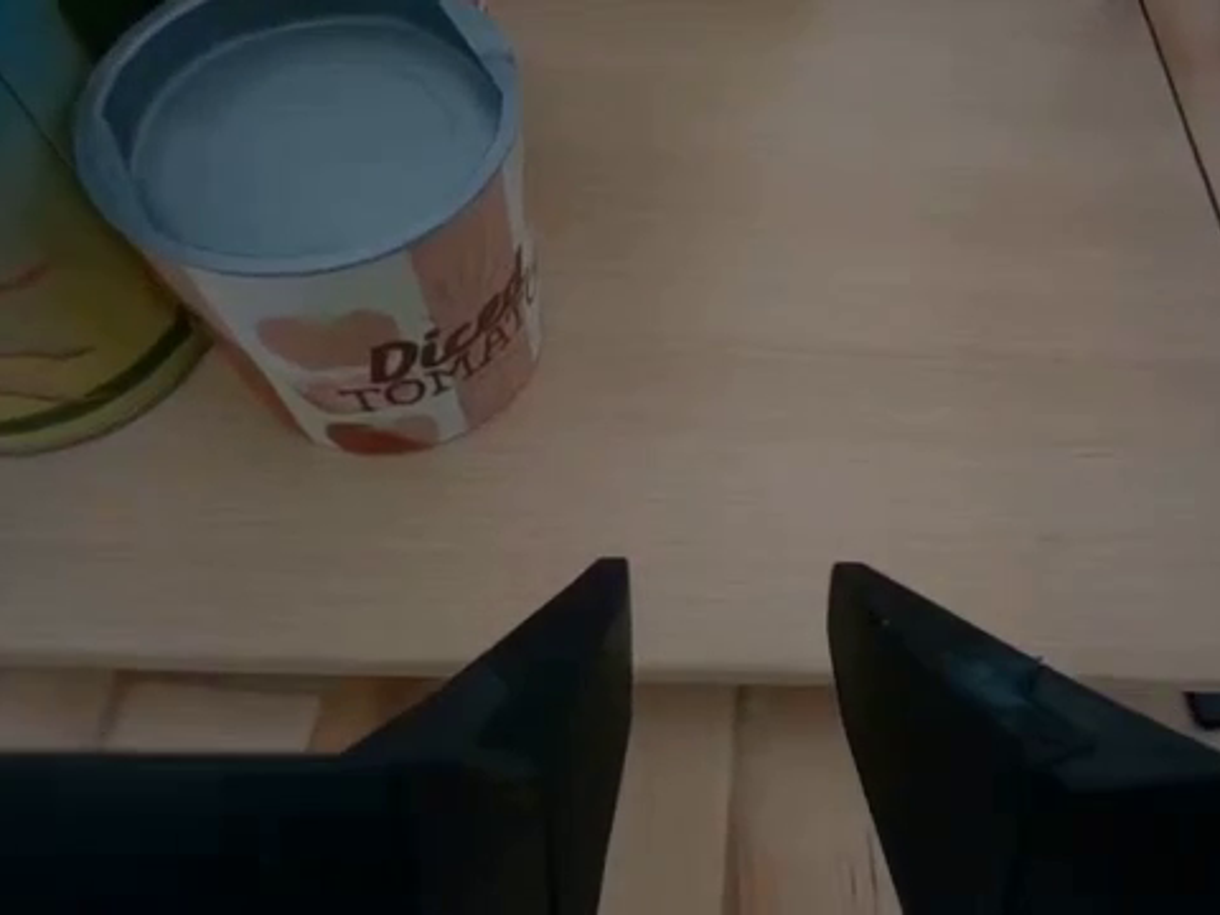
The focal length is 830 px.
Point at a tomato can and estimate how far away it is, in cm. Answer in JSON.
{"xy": [324, 232], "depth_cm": 12.4}
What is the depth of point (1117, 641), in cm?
15.6
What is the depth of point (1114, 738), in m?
0.06
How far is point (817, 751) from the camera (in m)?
0.18
